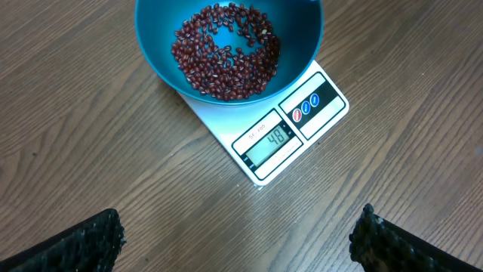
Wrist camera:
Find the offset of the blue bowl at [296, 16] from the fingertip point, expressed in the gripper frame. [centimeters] Right: 5.6 cm, up: 7.3 cm and forward: 21.3 cm
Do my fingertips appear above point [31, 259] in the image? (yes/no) Yes
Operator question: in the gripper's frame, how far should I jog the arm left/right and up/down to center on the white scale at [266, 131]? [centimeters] Right: 2.8 cm and down: 4.7 cm
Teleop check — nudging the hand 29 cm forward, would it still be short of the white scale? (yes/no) No
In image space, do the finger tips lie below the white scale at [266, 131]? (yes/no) Yes
